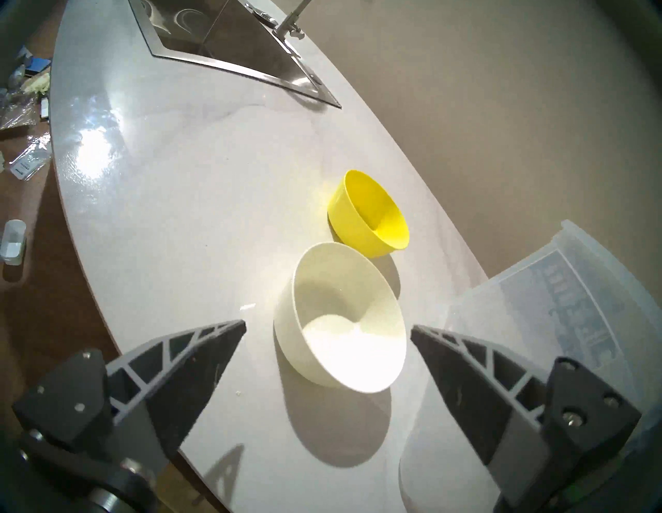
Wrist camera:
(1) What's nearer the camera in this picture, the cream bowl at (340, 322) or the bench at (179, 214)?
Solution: The bench.
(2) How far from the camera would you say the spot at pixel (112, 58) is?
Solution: 19.6 centimeters.
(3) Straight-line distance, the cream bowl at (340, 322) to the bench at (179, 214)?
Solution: 16.3 centimeters.
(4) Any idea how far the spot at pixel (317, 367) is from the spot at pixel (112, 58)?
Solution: 36.2 centimeters.
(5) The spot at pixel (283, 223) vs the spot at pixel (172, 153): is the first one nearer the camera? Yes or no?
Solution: No.
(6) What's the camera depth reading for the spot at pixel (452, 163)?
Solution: 95.5 centimeters.
